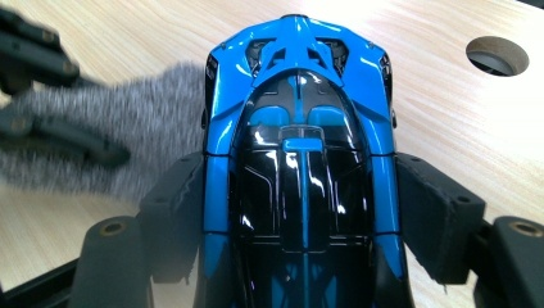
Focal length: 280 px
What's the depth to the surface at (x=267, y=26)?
9.7 centimeters.
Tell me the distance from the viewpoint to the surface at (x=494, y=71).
I'd say 24.9 centimeters.
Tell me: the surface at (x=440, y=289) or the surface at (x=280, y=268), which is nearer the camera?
The surface at (x=280, y=268), it seems.
